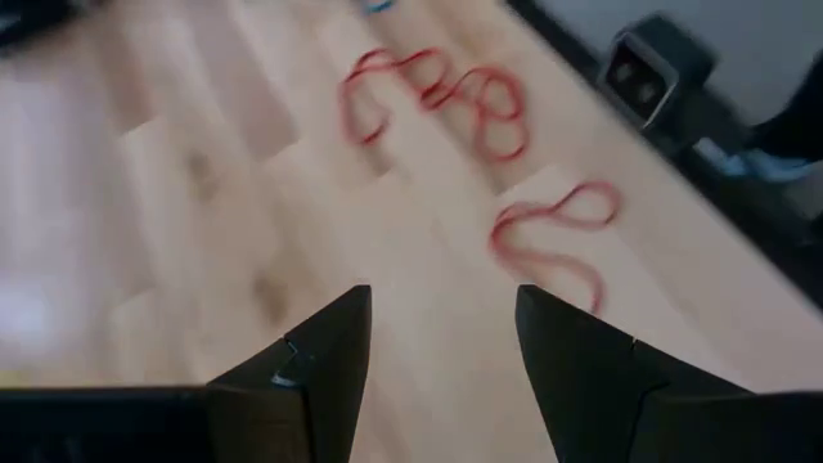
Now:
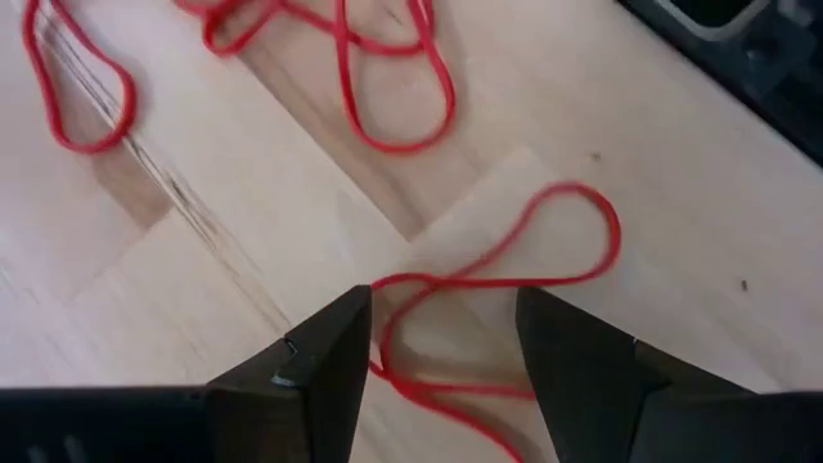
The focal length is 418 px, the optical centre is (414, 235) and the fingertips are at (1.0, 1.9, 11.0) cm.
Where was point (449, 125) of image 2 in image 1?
[522, 150]
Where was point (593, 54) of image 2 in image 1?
[594, 129]
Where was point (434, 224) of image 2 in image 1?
[507, 192]
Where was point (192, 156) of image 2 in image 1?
[404, 150]
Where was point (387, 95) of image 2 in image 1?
[495, 135]
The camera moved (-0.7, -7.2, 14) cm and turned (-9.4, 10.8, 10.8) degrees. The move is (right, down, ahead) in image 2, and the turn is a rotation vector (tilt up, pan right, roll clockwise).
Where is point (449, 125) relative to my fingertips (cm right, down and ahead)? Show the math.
In image 1: (522, 150)
Lens distortion: small
Corrected for the turn = (522, 150) rotated by (9.4, -10.8, -10.8) degrees = (420, 67)
Disparity in y = 67 - 125 = -58 px
Pixels from centre = 67 - 235 = -168 px
Depth = (focal length · move down - pixels from centre · move ahead) / disparity = (418 · (-7.2) - (-168) · 14) / (-58) = (-3009.6 - (-2352)) / (-58) = -657.6 / (-58) = 11.3 cm
Right of the camera = (x - centre x) · depth / focal length = (449 - 414) · 11.3 / 418 = 0.9 cm
Down from the camera = (y - centre y) · depth / focal length = (125 - 235) · 11.3 / 418 = -3.0 cm
Offset = (right, down, depth) - fingertips = (0.9, -3.0, 11.3) - (1.0, 1.9, 11.0) = (-0.1, -4.9, 0.3) cm
Would the fingertips close on that exact spot? no
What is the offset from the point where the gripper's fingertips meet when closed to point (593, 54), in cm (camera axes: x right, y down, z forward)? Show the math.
In image 1: (594, 129)
Lens distortion: small
Corrected for the turn = (594, 129) rotated by (9.4, -10.8, -10.8) degrees = (486, 35)
Disparity in x = 486 - 593 = -107 px
Pixels from centre = 486 - 414 = 72 px
Depth = (focal length · move right - pixels from centre · move ahead) / disparity = (418 · (-0.7) - 72 · 14) / (-107) = (-292.6 - 1008) / (-107) = -1300.6 / (-107) = 12.2 cm
Right of the camera = (x - centre x) · depth / focal length = (593 - 414) · 12.2 / 418 = 5.2 cm
Down from the camera = (y - centre y) · depth / focal length = (54 - 235) · 12.2 / 418 = -5.3 cm
Offset = (right, down, depth) - fingertips = (5.2, -5.3, 12.2) - (1.0, 1.9, 11.0) = (4.2, -7.2, 1.2) cm
Would the fingertips close on that exact spot? no
